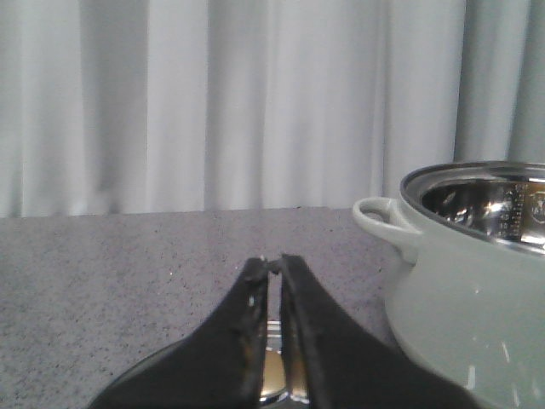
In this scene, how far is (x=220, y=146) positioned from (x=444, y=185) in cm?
37.3

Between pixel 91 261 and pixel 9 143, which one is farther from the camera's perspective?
pixel 9 143

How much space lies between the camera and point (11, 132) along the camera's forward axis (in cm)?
64.4

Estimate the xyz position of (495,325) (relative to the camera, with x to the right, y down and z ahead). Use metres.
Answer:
(0.124, 0.077, 0.237)

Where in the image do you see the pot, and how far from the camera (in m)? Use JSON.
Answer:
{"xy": [460, 315], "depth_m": 0.254}

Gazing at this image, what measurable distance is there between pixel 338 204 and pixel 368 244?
146mm

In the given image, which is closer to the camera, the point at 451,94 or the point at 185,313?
the point at 185,313

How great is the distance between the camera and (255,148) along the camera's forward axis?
0.68 meters

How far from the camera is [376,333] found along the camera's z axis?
0.38 meters

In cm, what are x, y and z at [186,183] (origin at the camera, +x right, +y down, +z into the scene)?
(-13.9, -0.6, 66.9)

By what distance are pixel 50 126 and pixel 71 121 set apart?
0.105 feet

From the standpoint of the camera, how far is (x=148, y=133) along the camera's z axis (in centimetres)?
64.3

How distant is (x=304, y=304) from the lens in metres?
0.09

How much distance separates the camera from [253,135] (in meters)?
0.67

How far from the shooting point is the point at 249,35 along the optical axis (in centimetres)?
63.3

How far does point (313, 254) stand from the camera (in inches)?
20.87

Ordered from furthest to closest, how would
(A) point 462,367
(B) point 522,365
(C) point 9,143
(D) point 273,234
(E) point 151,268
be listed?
(C) point 9,143, (D) point 273,234, (E) point 151,268, (A) point 462,367, (B) point 522,365

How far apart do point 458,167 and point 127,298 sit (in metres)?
0.35
